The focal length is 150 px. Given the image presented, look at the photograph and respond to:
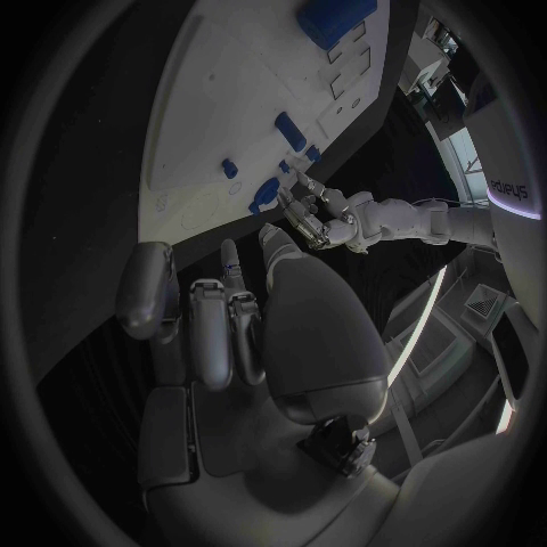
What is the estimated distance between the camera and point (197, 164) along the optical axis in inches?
4.52

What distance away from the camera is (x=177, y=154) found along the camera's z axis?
0.091 metres

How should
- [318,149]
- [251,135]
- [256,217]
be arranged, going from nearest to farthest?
1. [251,135]
2. [318,149]
3. [256,217]

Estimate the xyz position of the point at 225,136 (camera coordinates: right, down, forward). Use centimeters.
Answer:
(-4.0, -9.5, 11.2)

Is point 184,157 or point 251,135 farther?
point 251,135

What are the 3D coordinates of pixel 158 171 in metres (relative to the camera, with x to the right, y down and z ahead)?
(-0.084, -0.060, 0.088)

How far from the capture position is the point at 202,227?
0.787 feet

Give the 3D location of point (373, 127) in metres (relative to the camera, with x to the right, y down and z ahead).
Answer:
(0.397, -0.448, 0.417)

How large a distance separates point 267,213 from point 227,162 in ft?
1.134

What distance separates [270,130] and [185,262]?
266mm

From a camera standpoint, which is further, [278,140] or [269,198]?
[269,198]

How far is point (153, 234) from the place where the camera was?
15.4cm

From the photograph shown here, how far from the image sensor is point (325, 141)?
287 mm

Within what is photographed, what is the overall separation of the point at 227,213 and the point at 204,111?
197mm

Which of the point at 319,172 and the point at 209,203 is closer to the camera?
the point at 209,203

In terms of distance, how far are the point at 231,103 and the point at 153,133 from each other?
0.199 ft

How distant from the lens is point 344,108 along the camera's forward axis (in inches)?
7.86

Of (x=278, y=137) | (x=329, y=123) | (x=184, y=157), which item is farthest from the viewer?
(x=329, y=123)

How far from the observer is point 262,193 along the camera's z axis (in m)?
0.286

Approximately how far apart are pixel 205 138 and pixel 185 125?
2.3 cm

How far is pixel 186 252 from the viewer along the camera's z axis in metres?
0.270

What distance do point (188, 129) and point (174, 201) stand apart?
0.083 metres

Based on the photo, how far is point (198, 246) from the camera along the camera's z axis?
299 millimetres
